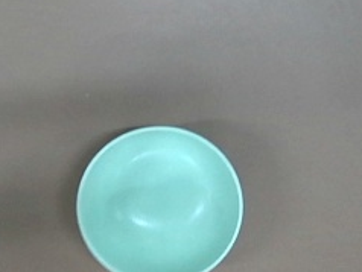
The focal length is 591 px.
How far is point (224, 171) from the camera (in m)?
0.494
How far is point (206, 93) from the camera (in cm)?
51.5
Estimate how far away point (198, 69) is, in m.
0.512
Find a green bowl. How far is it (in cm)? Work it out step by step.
Pixel: (158, 204)
Edge pixels: (77, 207), (244, 207)
Size in pixels = 244 - 77 = 167 px
True size ~ 13.8 cm
Depth = focal length * true size / size in pixels = 591 * 13.8 / 167 = 48.8 cm
